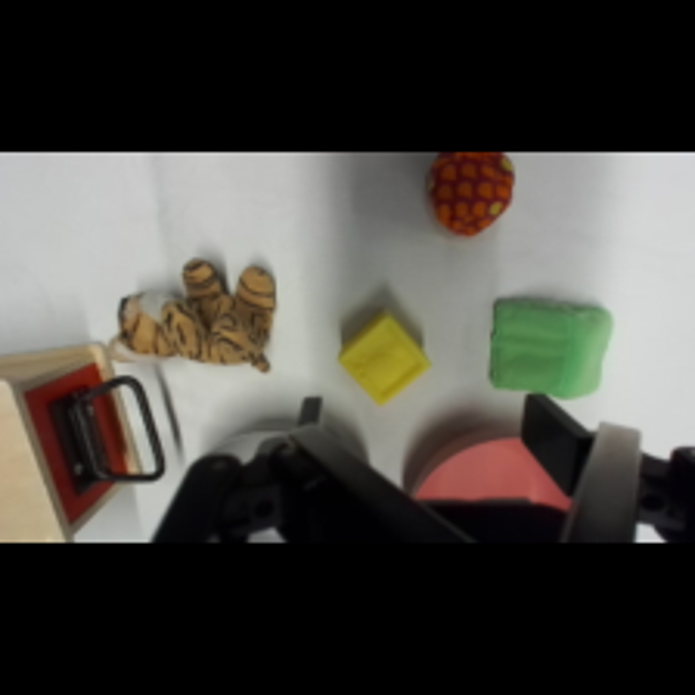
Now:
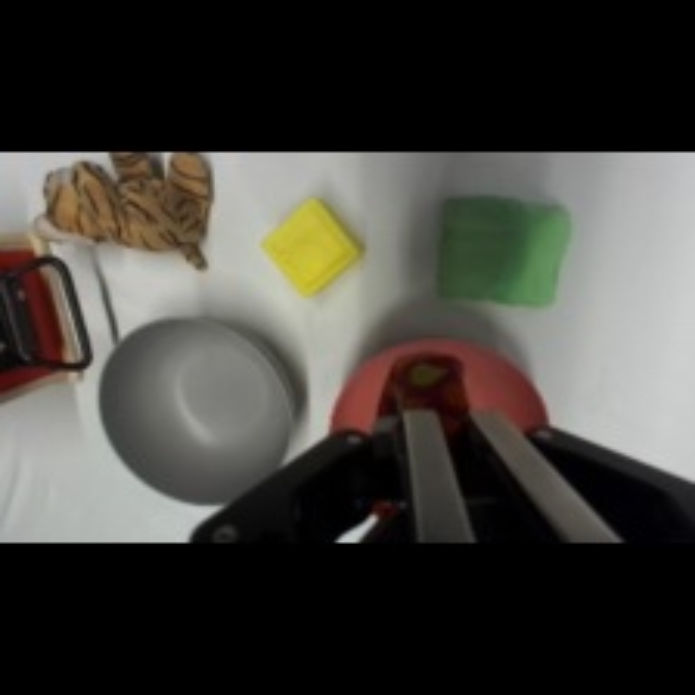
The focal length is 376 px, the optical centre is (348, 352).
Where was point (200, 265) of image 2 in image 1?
[264, 369]
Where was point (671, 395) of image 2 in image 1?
out of view
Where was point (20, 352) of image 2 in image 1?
[94, 470]
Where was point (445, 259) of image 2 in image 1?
[500, 356]
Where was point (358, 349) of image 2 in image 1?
[417, 435]
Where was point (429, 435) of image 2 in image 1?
on the gripper
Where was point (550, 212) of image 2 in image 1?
[597, 319]
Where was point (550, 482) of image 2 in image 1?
on the gripper
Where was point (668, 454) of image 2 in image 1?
out of view
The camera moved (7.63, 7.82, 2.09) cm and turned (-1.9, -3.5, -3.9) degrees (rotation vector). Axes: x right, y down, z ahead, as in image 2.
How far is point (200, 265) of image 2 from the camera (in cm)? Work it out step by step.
In image 1: (264, 369)
Lens distortion: small
Without the rotation = (264, 369) rotated by (1.9, 3.5, 3.9) degrees = (287, 351)
Parallax in x = 287 − 200 = 87 px
Pixels from centre = 287 − 348 = -61 px
Depth = (focal length × move right − pixels from centre × move ahead) ÷ parallax = (376 × 7.63 − (-61) × 2.09) ÷ 87 = (2868.88 − (-127.49)) ÷ 87 = 2996.37 ÷ 87 = 34.4 cm
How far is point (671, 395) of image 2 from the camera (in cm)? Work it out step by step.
In image 1: out of view, so can't triangulate
Depth ≈ 32.2 cm
